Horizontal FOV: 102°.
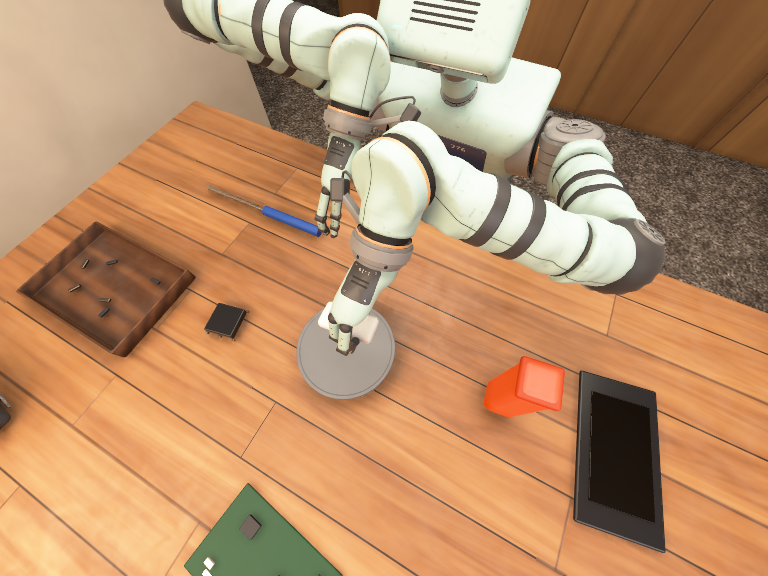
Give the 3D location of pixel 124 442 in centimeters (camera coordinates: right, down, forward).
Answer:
(-44.8, 26.6, 54.1)

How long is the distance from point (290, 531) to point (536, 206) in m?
0.562

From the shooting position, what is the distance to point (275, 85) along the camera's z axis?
87.22 inches

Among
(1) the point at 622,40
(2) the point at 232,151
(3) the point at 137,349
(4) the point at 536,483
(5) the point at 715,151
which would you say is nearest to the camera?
(4) the point at 536,483

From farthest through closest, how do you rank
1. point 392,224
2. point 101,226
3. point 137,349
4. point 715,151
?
point 715,151
point 101,226
point 137,349
point 392,224

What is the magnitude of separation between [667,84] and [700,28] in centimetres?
25.4

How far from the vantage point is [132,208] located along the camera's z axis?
770mm

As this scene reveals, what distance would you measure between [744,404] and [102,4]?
6.750 feet

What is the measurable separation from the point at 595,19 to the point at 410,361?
2141 millimetres

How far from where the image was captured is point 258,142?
868 mm

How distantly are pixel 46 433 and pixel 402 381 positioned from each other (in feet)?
2.070

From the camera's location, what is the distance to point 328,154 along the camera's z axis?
43.6 cm

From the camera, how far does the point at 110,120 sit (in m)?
1.232

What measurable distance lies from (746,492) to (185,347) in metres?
0.992

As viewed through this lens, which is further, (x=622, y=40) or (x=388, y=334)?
(x=622, y=40)

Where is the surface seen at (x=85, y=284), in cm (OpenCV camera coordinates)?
(-64.1, -0.8, 67.3)

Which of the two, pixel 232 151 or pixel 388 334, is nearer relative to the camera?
pixel 388 334

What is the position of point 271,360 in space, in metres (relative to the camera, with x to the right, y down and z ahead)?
(-0.215, 0.139, 0.600)

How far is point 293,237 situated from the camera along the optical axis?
72.6 centimetres

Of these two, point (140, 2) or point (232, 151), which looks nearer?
point (232, 151)

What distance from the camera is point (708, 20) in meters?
1.465

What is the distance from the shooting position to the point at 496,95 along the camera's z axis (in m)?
0.578

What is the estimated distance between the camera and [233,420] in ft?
1.818
